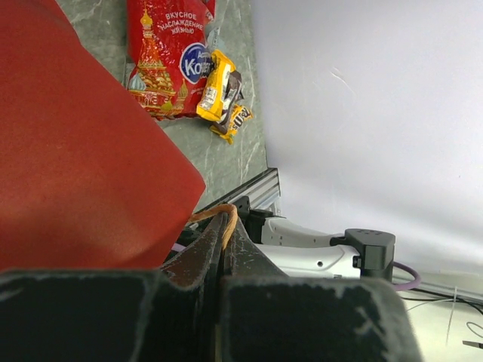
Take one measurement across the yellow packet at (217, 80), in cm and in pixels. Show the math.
Actual span: about 12.2 cm
Opposite edges: (207, 119), (225, 55)
Span in pixels = sqrt((225 - 207)^2 + (119 - 55)^2) = 66 px
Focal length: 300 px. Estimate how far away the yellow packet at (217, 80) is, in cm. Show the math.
Depth = focal length * actual span / span in pixels = 300 * 12.2 / 66 = 55.5 cm
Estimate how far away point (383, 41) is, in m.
0.663
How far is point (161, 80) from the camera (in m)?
0.427
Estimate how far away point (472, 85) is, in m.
0.611
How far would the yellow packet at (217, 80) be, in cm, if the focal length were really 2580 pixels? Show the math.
Depth = focal length * actual span / span in pixels = 2580 * 12.2 / 66 = 476.9 cm
